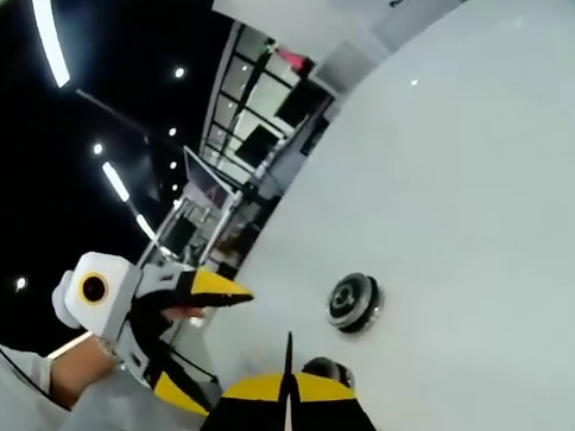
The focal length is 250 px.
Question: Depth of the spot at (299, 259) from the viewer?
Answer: about 33.2 centimetres

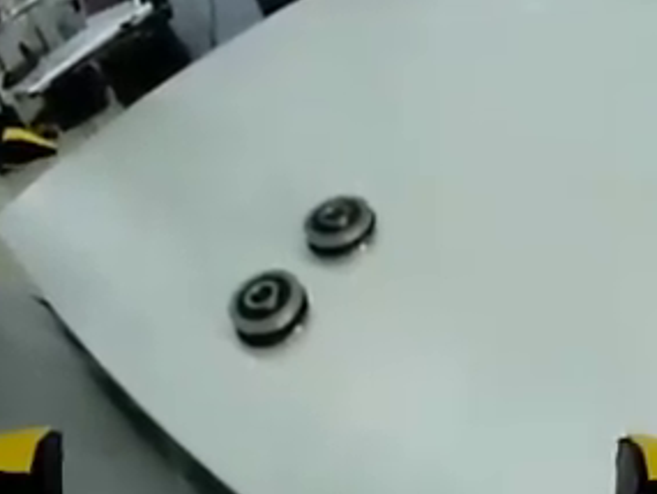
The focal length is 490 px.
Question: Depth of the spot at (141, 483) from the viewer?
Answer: about 21.4 centimetres

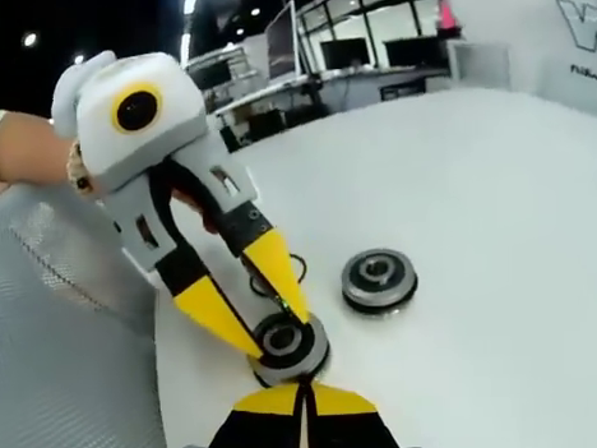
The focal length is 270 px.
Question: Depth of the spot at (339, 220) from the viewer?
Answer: about 23.2 centimetres

